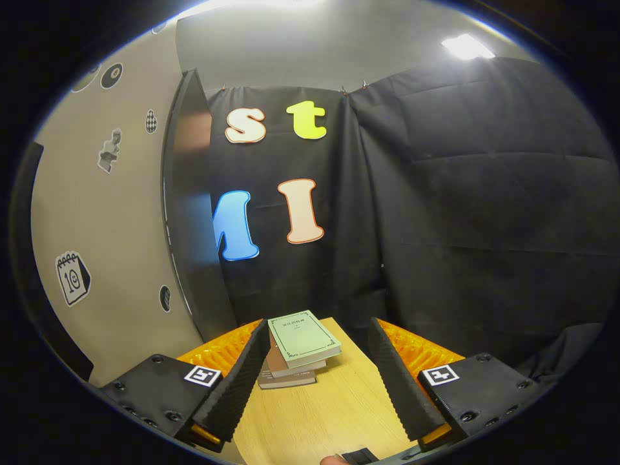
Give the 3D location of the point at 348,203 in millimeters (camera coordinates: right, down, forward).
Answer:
(160, -137, 841)

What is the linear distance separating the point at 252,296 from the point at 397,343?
2.490 ft

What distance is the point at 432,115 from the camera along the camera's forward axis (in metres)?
0.579

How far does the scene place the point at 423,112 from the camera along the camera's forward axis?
0.606m

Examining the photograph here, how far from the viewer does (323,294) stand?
0.869 m

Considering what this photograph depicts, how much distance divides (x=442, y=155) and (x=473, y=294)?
59.2cm

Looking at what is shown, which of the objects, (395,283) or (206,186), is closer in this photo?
(206,186)

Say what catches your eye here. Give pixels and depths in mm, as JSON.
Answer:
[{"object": "door", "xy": [188, 214], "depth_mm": 360}]

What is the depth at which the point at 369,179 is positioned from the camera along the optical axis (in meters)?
0.829

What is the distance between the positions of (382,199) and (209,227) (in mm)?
635

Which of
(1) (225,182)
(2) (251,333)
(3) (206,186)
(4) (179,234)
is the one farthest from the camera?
(1) (225,182)

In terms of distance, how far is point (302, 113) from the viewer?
850 mm

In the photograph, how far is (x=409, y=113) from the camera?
0.654 meters

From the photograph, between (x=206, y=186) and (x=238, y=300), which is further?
(x=238, y=300)

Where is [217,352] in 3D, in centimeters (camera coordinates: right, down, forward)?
(-5.0, 7.1, 8.4)

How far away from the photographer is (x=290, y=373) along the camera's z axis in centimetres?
39.6

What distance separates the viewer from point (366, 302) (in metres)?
0.842

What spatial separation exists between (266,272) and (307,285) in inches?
7.23
